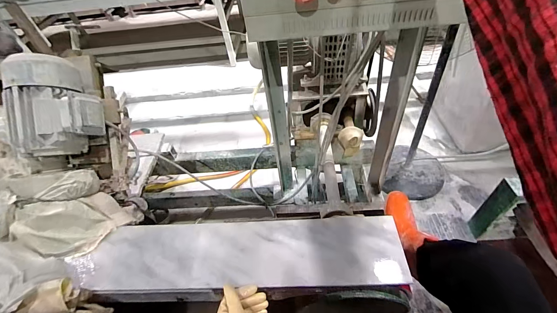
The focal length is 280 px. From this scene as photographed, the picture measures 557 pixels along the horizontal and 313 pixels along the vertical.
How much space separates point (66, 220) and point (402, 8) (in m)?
0.90

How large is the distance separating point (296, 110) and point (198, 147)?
42.01 inches

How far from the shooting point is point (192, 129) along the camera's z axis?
1.93 meters

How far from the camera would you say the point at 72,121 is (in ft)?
2.00

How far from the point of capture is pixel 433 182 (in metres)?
1.49

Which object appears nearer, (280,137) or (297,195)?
(280,137)

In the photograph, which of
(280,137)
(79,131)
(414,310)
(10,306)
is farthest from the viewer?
(414,310)

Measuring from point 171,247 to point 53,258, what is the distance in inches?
9.24

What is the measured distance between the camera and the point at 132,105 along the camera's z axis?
2.07m

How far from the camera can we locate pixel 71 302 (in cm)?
51.4

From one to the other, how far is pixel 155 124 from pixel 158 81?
0.54 m

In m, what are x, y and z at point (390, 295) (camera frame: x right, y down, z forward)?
(0.224, 0.276, 0.542)

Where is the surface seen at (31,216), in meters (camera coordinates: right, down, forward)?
(-0.513, 0.125, 0.579)

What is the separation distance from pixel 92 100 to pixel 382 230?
73.1 centimetres

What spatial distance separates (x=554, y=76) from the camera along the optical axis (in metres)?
0.16

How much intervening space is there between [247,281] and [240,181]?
102.8 centimetres

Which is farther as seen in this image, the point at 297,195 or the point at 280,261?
the point at 297,195

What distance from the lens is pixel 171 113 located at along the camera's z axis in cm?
205.6

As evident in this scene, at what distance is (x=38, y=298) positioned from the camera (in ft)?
1.58

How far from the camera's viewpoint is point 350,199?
109.0 cm

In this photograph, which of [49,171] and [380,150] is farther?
[380,150]

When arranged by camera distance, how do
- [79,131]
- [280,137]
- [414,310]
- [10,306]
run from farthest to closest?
[414,310] → [280,137] → [79,131] → [10,306]

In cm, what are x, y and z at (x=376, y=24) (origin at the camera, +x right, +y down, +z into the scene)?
(17.3, -23.3, 48.4)
